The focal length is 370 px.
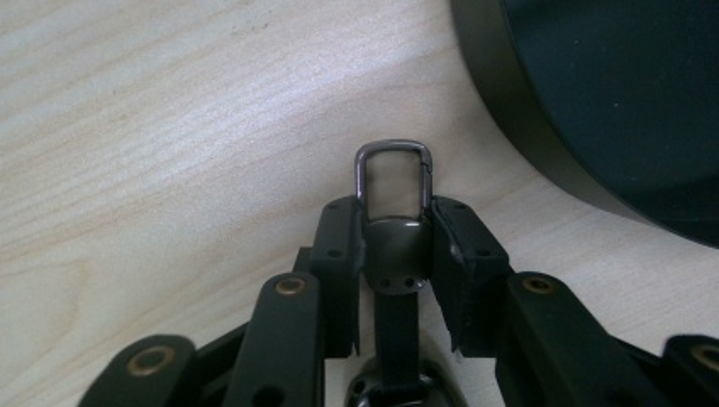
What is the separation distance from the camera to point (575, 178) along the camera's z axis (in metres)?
0.09

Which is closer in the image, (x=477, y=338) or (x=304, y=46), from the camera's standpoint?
(x=477, y=338)

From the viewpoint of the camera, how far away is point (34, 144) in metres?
0.10

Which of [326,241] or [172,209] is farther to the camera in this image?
[172,209]

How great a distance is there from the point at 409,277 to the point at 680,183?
0.09 m

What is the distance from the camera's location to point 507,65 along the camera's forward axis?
77mm

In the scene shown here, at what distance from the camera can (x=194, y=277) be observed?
0.11 m

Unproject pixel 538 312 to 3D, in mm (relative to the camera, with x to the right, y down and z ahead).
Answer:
(30, 18, 62)

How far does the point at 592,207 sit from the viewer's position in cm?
10.9

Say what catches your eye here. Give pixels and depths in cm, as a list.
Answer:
- tray [611,102]: 10.2 cm
- metal clasp [394,173]: 10.2 cm

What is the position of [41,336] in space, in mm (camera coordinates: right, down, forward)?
(-101, 42, 115)

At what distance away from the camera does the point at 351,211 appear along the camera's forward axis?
8.5 centimetres

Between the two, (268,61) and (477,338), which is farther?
(268,61)

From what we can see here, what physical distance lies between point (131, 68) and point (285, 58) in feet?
0.14

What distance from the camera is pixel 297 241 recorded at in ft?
0.36

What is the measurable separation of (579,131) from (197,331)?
0.422 ft

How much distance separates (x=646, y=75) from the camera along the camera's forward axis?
10.0 cm

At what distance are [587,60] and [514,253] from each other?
0.06 metres
